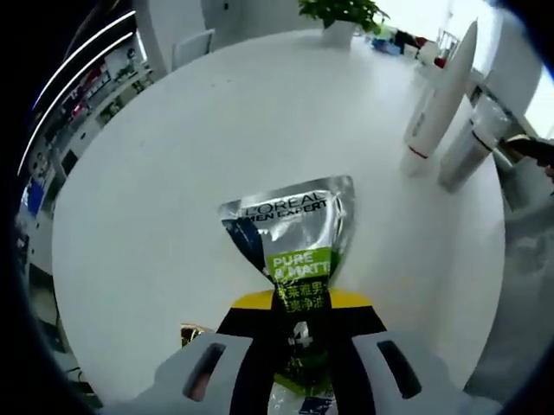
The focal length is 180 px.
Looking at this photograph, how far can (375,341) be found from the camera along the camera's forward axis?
2.08 inches

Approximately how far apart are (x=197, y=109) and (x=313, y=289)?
1.126 feet

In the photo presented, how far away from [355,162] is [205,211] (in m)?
0.164

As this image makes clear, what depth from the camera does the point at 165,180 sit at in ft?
0.614

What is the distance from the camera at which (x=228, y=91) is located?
0.288 meters

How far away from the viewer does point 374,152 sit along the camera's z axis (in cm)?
19.4

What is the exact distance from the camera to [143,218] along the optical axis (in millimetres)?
164

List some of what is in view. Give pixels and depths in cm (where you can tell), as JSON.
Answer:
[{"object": "silver tube", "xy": [299, 251], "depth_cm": 11.6}, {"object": "potted plant", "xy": [343, 17]}]

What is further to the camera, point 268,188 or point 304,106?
point 304,106

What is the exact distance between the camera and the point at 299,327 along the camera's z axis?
0.295ft

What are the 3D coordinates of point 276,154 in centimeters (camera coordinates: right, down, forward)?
(-2.0, -6.4, 19.5)

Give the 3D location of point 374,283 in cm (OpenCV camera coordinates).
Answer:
(6.4, 5.7, 13.1)

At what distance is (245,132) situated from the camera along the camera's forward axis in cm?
21.6

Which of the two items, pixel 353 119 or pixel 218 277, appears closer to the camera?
pixel 218 277

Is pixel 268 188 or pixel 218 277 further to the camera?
pixel 268 188

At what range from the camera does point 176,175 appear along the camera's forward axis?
189 mm

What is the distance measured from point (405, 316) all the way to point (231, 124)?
30.1 centimetres

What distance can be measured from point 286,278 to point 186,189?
0.497 feet
